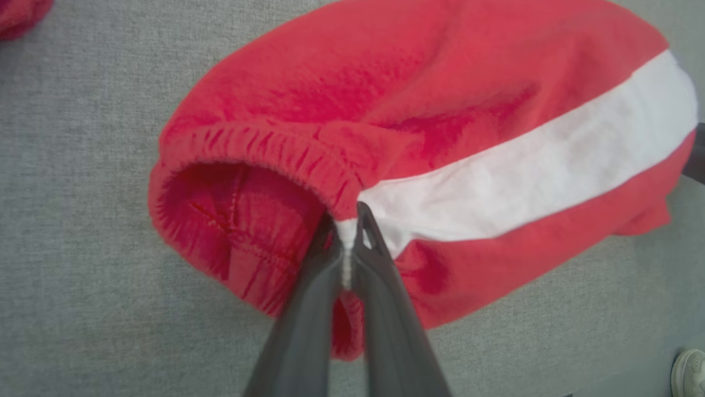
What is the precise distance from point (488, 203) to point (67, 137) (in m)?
0.166

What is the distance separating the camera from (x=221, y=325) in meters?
0.117

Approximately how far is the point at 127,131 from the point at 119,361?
0.287 feet

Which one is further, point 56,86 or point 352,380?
point 352,380

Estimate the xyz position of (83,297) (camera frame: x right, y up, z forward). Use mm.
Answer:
(-98, -36, 100)

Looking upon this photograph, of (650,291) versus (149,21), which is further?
(650,291)

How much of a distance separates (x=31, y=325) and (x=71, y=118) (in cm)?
7.6

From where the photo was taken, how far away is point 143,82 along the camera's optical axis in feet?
0.359

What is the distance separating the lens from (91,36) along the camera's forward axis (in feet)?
0.342

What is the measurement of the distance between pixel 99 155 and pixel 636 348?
0.328 metres

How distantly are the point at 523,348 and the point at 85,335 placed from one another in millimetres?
207

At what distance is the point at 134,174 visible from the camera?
4.21 inches

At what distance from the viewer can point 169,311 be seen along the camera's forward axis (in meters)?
0.110

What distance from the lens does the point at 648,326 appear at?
0.206 meters

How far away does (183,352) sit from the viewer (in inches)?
4.41

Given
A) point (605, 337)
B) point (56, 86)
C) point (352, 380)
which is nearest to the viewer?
point (56, 86)

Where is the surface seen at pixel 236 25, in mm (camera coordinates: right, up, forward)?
(-50, 75, 123)

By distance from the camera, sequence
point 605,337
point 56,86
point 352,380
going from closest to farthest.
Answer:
point 56,86, point 352,380, point 605,337

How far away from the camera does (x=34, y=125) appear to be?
0.096 metres

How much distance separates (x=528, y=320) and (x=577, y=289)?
1.71 inches

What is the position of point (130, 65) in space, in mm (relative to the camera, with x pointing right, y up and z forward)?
(-86, 52, 108)

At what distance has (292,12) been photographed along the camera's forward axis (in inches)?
5.20
